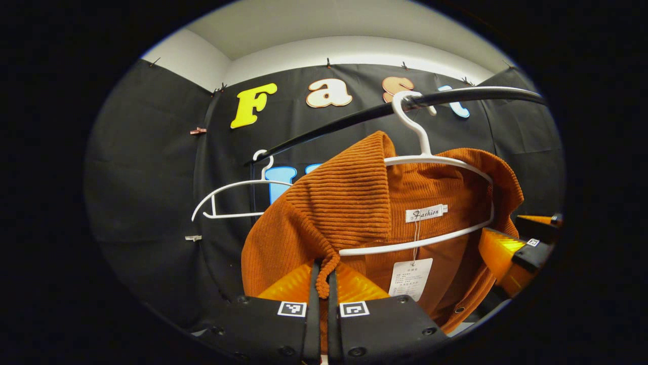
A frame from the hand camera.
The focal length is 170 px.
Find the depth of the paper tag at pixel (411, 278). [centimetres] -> 15.3
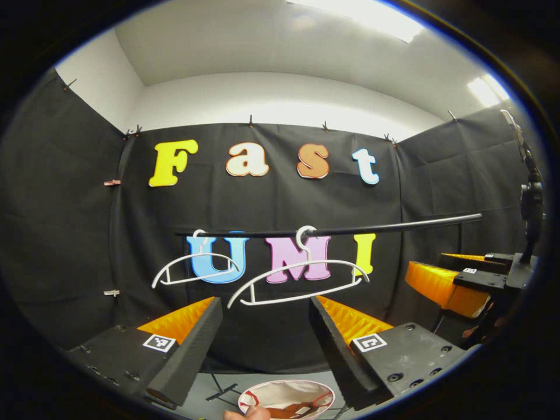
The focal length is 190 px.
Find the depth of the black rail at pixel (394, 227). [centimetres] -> 33.1
